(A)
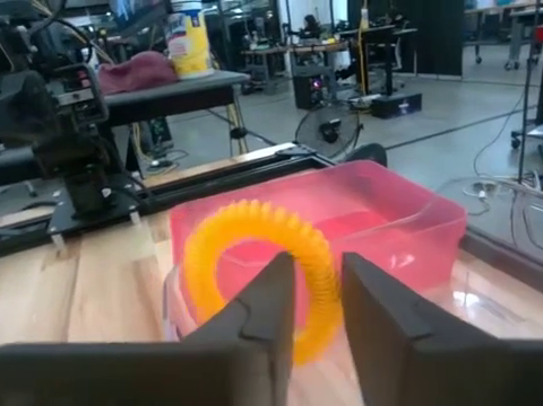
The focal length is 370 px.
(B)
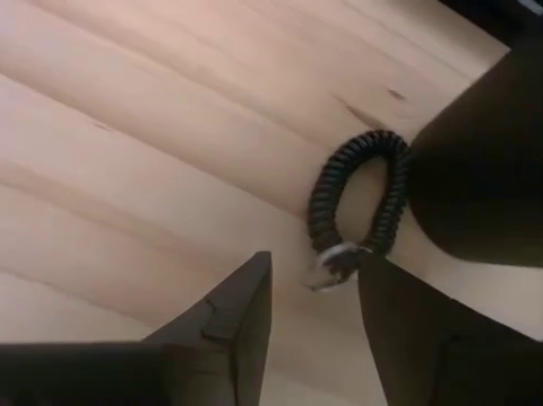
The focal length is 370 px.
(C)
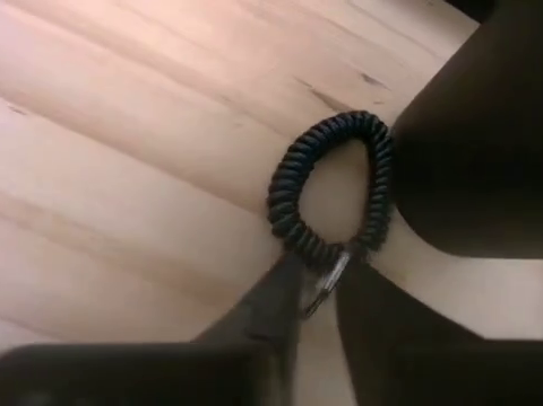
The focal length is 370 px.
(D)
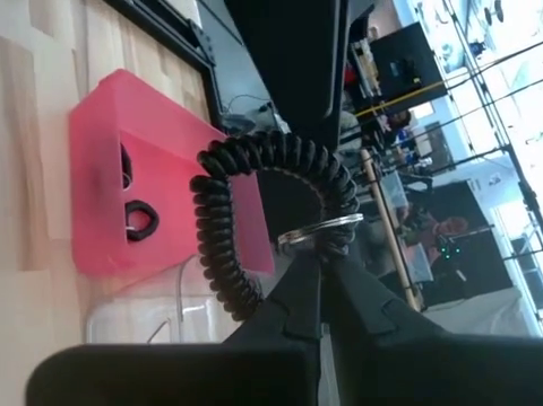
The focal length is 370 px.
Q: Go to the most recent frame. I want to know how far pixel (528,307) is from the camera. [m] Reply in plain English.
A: In camera coordinates, pixel (528,307) has a depth of 3.72 metres.
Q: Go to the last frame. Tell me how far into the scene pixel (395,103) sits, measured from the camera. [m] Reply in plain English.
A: The z-distance from the camera to pixel (395,103) is 2.83 metres.
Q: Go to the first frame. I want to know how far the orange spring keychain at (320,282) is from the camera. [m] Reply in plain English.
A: In camera coordinates, the orange spring keychain at (320,282) has a depth of 0.11 metres.
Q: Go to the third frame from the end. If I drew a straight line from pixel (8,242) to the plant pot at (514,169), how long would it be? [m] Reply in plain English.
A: Pixel (8,242) and the plant pot at (514,169) sit about 0.15 metres from each other.
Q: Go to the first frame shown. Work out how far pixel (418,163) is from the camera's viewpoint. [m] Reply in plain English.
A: The camera's distance to pixel (418,163) comes out to 2.77 metres.
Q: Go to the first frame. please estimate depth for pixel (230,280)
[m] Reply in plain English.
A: Pixel (230,280) has a depth from the camera of 0.26 metres.
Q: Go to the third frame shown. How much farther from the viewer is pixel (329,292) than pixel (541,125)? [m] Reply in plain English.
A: Depth-wise, pixel (329,292) exceeds pixel (541,125) by 0.04 metres.
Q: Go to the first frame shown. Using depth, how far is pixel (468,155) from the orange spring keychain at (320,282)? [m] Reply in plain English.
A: The distance from pixel (468,155) to the orange spring keychain at (320,282) is 3.08 metres.
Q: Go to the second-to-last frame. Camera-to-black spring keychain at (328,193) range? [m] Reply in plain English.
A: From the look of it, the black spring keychain at (328,193) is 0.13 metres from the camera.
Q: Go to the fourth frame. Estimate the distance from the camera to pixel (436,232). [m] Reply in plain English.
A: Along the camera's viewing axis, pixel (436,232) is 3.54 metres out.
